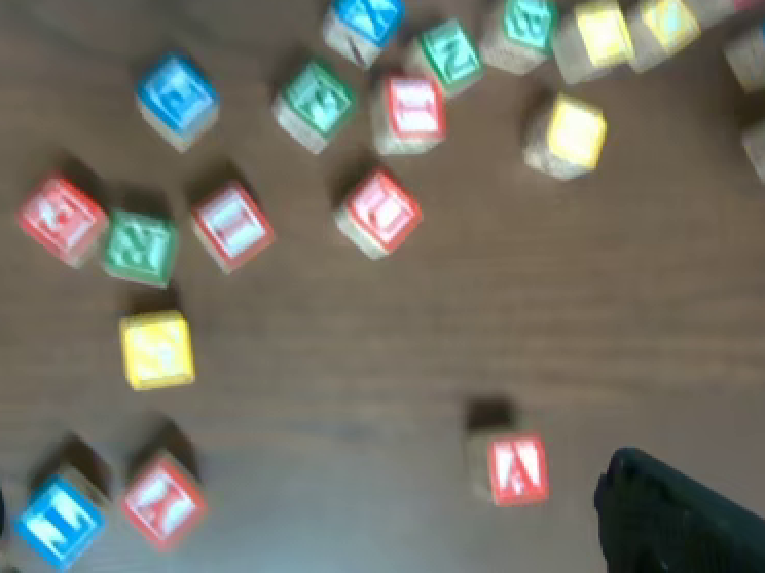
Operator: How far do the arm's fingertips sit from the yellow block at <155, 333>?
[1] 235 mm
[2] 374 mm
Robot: 1
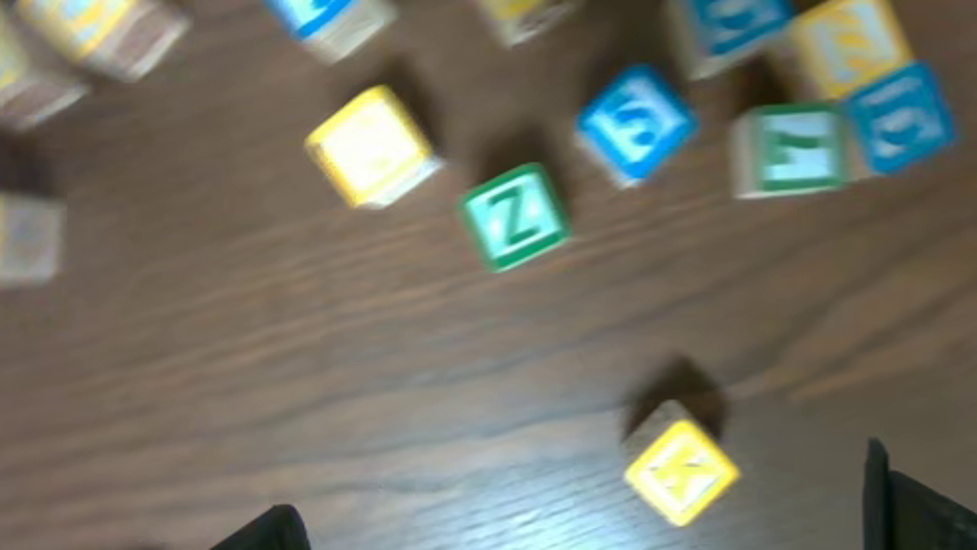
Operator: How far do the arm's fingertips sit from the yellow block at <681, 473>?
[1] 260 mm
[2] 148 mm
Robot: 2
